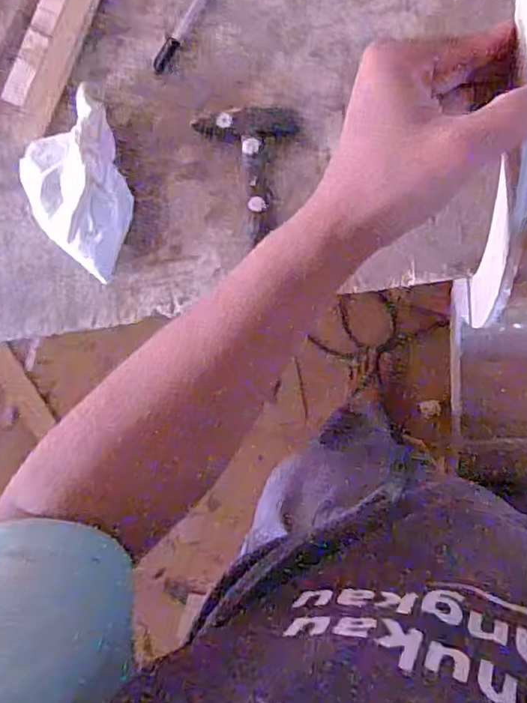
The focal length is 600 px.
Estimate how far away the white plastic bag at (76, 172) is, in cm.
57.1
